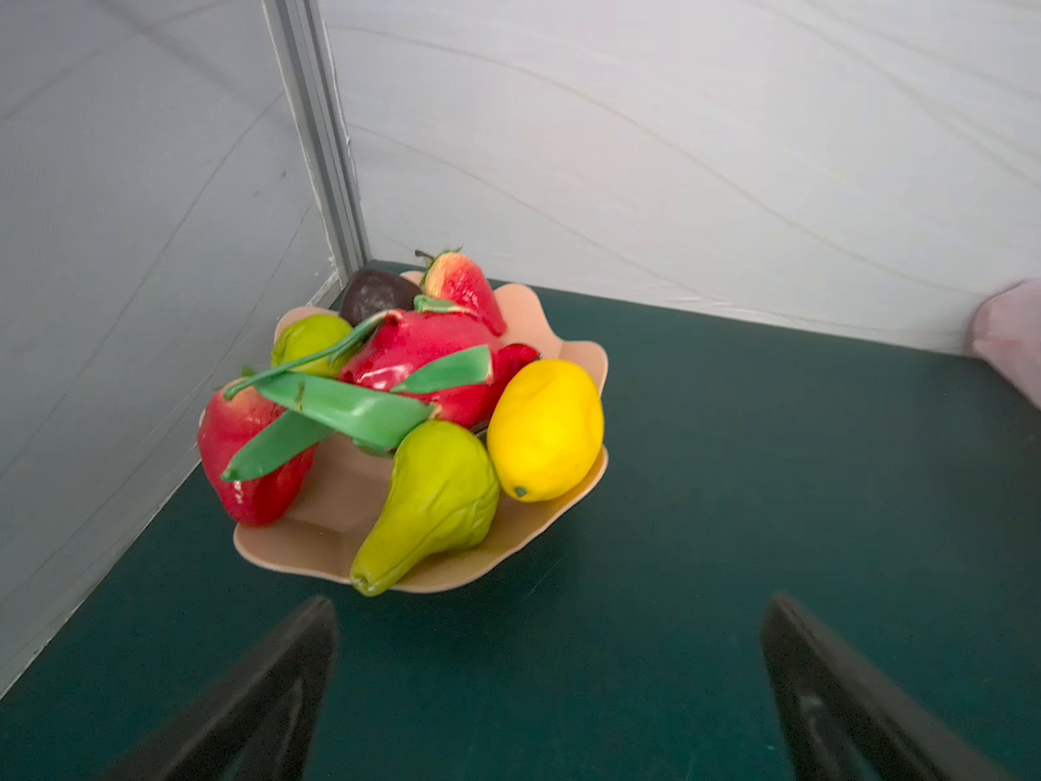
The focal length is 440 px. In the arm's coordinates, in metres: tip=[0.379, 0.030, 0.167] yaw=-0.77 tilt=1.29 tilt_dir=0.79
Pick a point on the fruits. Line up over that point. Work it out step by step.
Fruits: at (416, 352)
Where the gripper would land: (527, 775)
Error right in the image ≈ -0.070 m
Error up in the image ≈ 0.159 m
Image right, in the arm's axes = (cos(yaw), sin(yaw)) = (cos(-0.77), sin(-0.77)) = (0.718, -0.696)
Image up, in the arm's axes = (-sin(yaw), cos(yaw)) = (0.696, 0.718)
Move = error right * image right + error up * image up = -0.070 * (0.718, -0.696) + 0.159 * (0.696, 0.718) = (0.060, 0.163) m
New position = tip + move = (0.379, 0.030) + (0.060, 0.163) = (0.439, 0.193) m
Length of the move = sqrt(0.060^2 + 0.163^2) = 0.174 m
Lined up before moving (within 0.02 m)? 0.174 >= 0.02, so no
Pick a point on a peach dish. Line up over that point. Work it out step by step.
Peach dish: at (526, 312)
Where the gripper would land: (527, 775)
Error right in the image ≈ -0.011 m
Error up in the image ≈ 0.267 m
Image right, in the arm's axes = (cos(yaw), sin(yaw)) = (cos(-0.77), sin(-0.77)) = (0.718, -0.696)
Image up, in the arm's axes = (-sin(yaw), cos(yaw)) = (0.696, 0.718)
Move = error right * image right + error up * image up = -0.011 * (0.718, -0.696) + 0.267 * (0.696, 0.718) = (0.178, 0.199) m
New position = tip + move = (0.379, 0.030) + (0.178, 0.199) = (0.557, 0.229) m
Length of the move = sqrt(0.178^2 + 0.199^2) = 0.267 m
Lined up before moving (within 0.02 m)? 0.267 >= 0.02, so no
